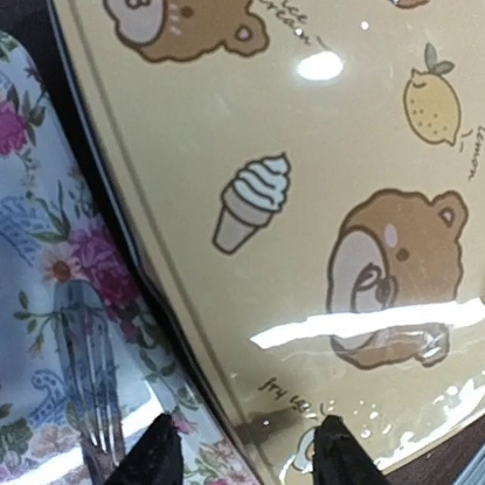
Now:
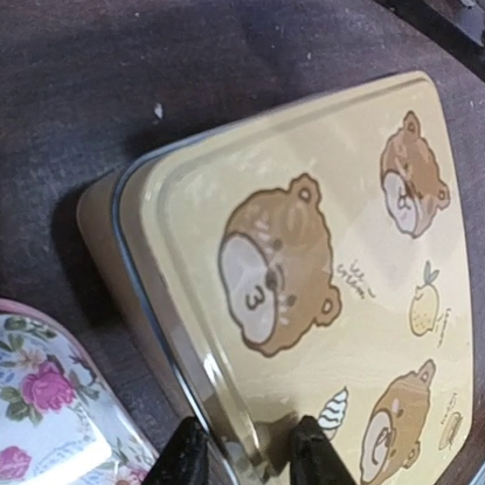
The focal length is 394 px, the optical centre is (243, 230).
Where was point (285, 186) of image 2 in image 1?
out of view
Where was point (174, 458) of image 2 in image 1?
on the gripper
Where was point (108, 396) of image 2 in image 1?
[53, 115]
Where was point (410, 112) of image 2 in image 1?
out of view
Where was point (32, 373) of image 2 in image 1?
out of view
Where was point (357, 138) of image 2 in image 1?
out of view
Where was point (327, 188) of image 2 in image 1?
out of view
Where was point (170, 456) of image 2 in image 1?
on the gripper
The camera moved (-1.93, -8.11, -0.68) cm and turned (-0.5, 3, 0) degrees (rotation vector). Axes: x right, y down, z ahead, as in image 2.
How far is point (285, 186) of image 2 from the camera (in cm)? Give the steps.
Same point in image 1: out of view, so can't triangulate
Depth by eye ≈ 8.6 cm
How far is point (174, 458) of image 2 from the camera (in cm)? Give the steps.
Same point in image 1: it moves with the camera, so can't triangulate
Depth by eye ≈ 7.1 cm
